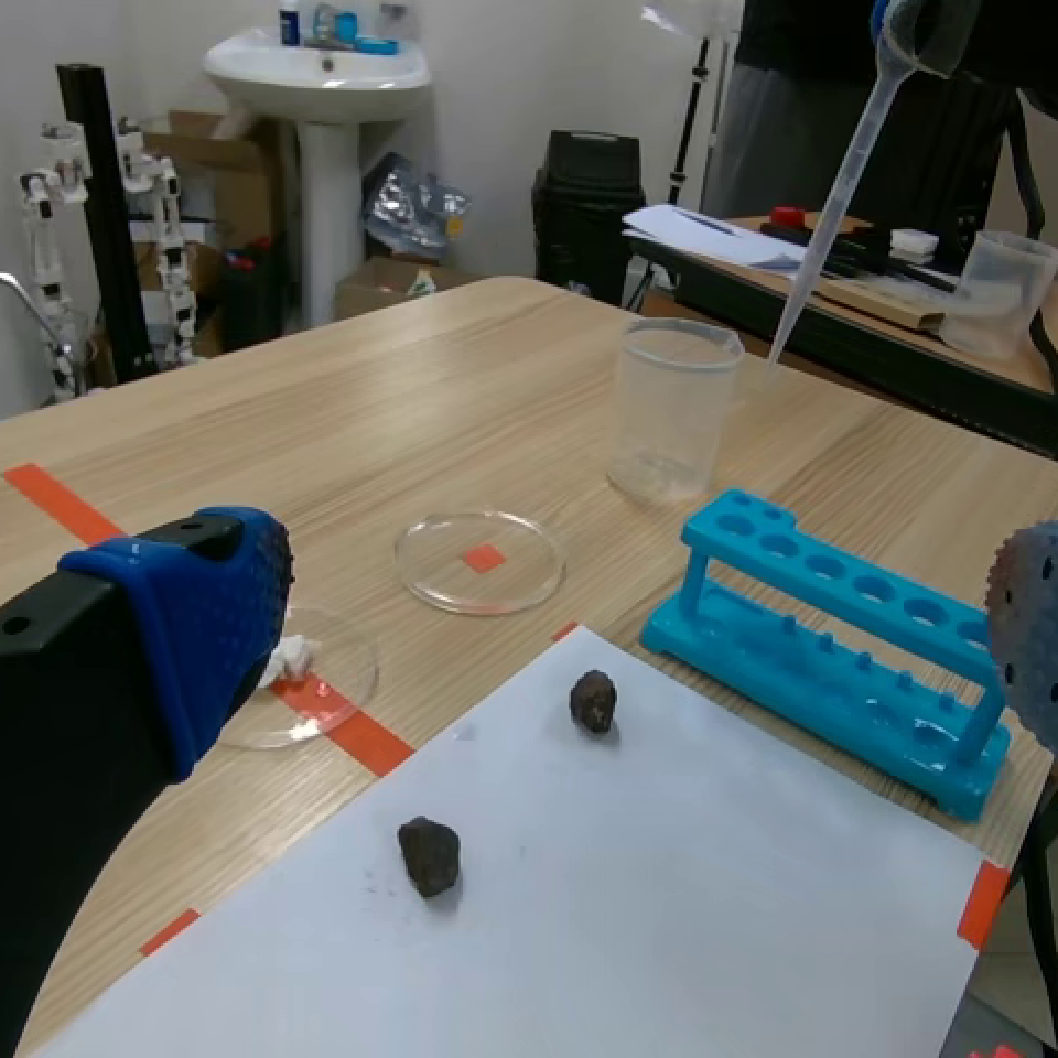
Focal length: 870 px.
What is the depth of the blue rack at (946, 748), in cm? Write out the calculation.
Physical size ≈ 16.0 cm
Edges: (691, 562), (1008, 736)
Size in the image = √((1008 - 691)² + (736 - 562)²) = 362 px
Depth = focal length × physical size / size in the image = 870 × 16.0 / 362 = 38.5 cm
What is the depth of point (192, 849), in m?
0.310
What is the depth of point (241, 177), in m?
2.219
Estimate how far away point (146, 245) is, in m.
1.871
